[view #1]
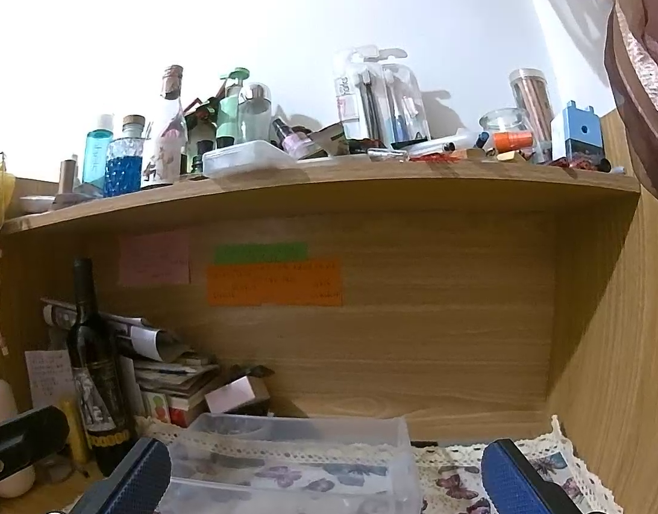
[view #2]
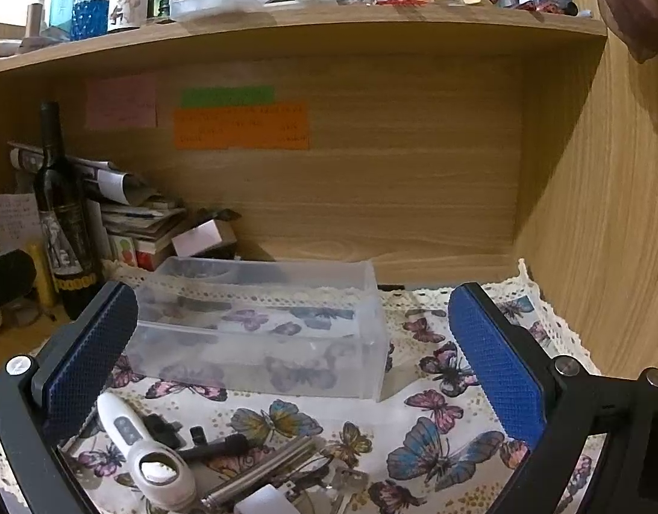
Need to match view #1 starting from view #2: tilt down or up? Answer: up
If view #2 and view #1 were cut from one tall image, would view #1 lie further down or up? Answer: up
